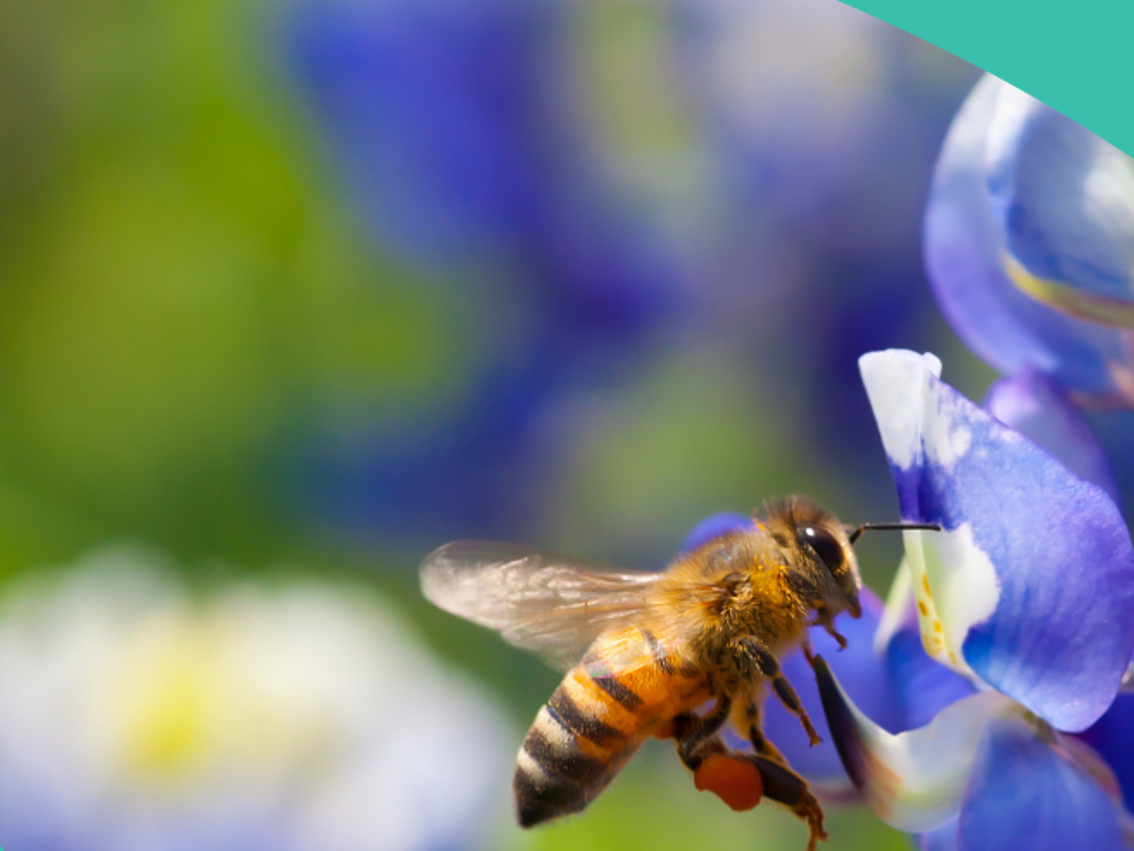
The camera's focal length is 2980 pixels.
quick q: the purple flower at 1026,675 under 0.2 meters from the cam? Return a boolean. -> True
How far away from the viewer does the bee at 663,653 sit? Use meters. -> It's about 0.093 meters away.
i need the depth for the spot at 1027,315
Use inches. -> I'd say 3.7 inches.
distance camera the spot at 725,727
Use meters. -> Depth: 0.096 meters.
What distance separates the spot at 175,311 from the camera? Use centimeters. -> Roughly 10.3 centimeters.
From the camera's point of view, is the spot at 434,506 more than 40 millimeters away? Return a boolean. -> True
